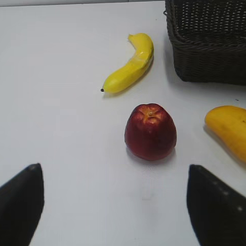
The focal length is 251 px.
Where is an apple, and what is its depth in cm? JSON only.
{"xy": [150, 131], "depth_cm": 30.8}
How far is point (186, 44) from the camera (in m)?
0.375
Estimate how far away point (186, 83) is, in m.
0.472
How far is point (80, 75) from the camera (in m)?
0.486
